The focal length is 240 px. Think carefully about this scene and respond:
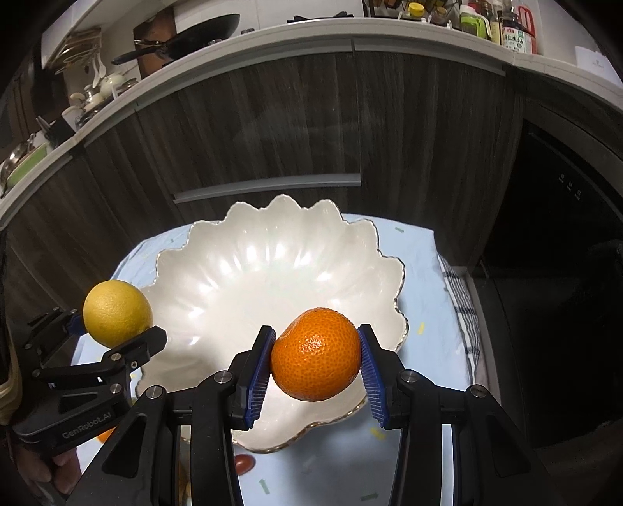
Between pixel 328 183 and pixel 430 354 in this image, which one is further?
pixel 328 183

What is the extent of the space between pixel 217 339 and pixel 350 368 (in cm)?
20.1

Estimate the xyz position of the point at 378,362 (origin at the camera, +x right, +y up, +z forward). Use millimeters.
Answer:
(23, -35, 81)

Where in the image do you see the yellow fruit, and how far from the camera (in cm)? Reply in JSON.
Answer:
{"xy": [117, 311], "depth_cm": 11.7}

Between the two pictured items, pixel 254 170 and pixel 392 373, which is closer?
pixel 392 373

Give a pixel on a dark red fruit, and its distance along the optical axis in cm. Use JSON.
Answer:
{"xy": [243, 463], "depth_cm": 14.9}

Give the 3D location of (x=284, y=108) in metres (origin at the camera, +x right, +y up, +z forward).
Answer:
(-0.068, 0.357, 0.446)

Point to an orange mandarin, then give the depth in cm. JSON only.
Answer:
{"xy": [315, 354], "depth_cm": 8.9}

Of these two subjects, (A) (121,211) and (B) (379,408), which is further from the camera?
(A) (121,211)

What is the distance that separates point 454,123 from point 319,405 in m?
0.593

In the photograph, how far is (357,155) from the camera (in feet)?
1.706

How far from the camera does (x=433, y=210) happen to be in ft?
1.979

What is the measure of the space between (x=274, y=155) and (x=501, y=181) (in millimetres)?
602

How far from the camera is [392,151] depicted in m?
0.498

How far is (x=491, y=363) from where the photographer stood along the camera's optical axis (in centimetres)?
53.4

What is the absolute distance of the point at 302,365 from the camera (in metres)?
0.087

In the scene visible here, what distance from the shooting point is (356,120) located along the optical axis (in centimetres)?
45.3

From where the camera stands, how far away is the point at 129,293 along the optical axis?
0.130 m

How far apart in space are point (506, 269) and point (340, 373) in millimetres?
658

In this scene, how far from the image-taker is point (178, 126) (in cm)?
47.5
